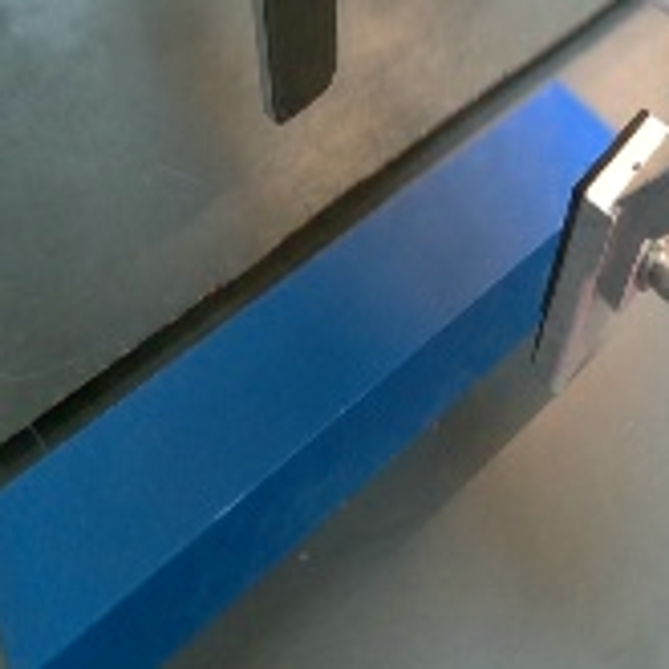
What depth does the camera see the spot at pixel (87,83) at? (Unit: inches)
8.0
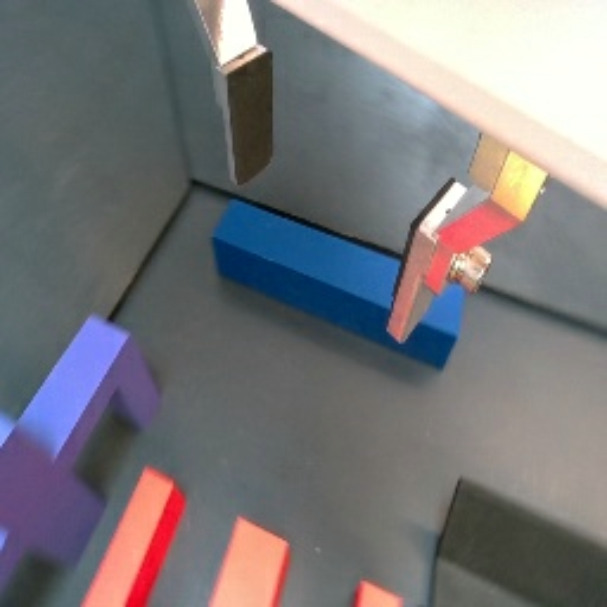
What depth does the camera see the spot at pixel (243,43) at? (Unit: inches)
5.5
